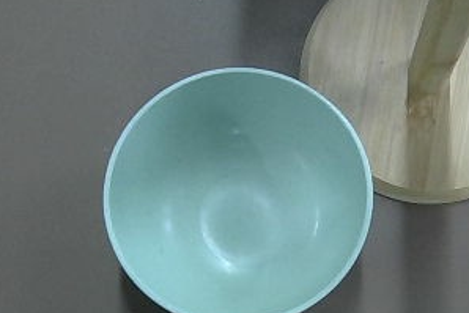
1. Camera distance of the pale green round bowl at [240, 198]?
about 41.6 centimetres
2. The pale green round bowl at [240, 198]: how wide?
about 13.6 centimetres
